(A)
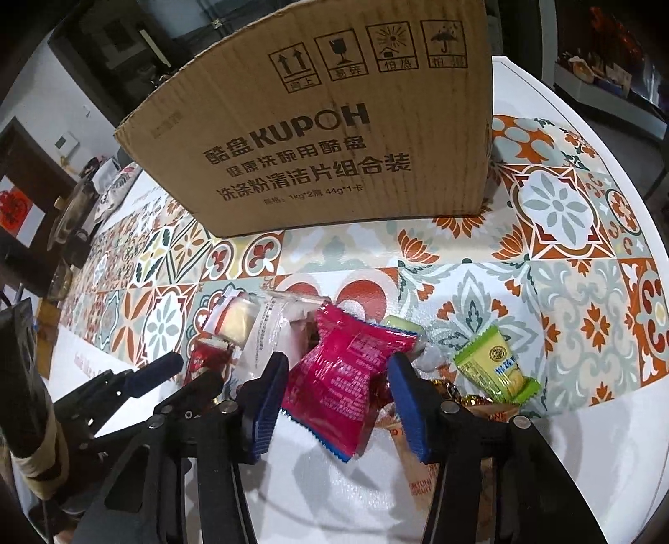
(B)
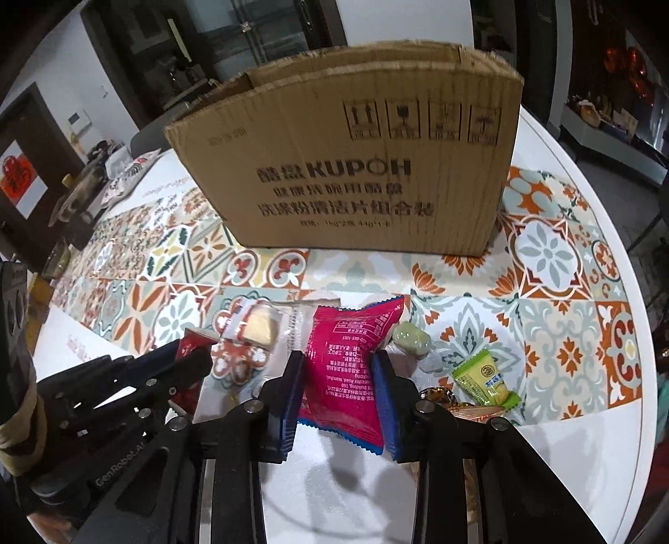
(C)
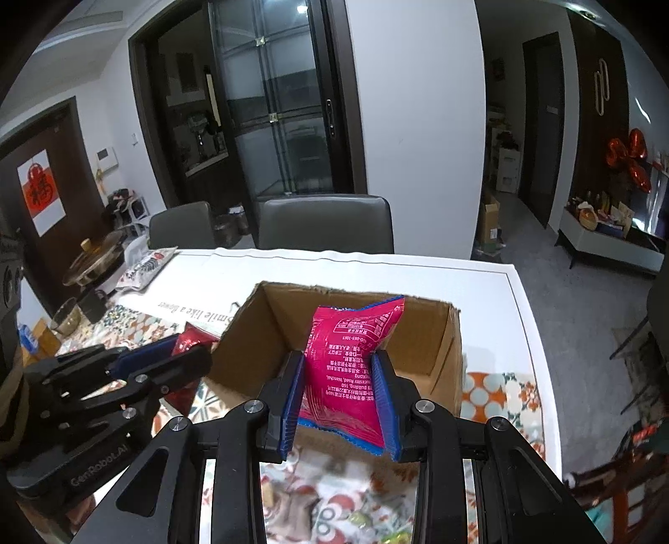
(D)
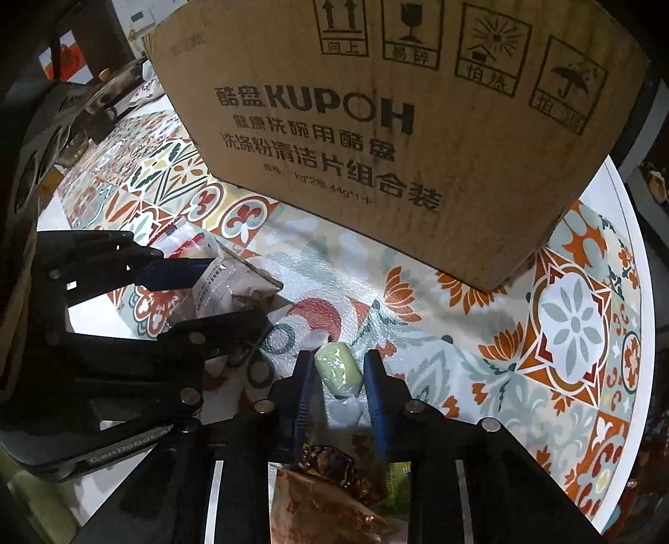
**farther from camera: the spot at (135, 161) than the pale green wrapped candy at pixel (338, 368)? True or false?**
True

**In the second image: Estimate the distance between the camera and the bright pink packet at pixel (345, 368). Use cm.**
11.0 centimetres

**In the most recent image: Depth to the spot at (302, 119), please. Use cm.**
9.0 centimetres

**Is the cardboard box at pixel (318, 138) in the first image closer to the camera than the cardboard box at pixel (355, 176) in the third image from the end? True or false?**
True

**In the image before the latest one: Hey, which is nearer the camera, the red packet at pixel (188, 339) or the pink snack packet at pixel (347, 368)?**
The pink snack packet

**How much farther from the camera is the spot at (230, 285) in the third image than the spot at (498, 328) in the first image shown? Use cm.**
44.9 centimetres

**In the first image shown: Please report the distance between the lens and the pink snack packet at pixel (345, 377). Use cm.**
11.4 centimetres

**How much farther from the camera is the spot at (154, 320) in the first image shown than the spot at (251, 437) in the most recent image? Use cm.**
16.5 centimetres

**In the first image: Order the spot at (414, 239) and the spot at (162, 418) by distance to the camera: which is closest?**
The spot at (162, 418)

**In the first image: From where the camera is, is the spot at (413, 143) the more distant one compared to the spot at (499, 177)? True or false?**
False

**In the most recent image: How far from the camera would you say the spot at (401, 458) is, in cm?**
6.1 centimetres

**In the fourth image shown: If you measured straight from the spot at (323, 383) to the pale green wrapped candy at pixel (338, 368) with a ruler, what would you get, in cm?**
1.4 centimetres

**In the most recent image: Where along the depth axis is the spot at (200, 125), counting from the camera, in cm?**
12.5 centimetres

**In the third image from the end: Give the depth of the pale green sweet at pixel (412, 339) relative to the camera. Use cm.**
15.6 centimetres

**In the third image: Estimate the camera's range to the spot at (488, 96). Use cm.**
238.2 centimetres

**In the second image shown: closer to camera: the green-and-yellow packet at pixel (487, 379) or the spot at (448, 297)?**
The green-and-yellow packet at pixel (487, 379)

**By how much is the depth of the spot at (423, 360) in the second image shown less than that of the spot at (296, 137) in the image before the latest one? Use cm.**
107.2 centimetres

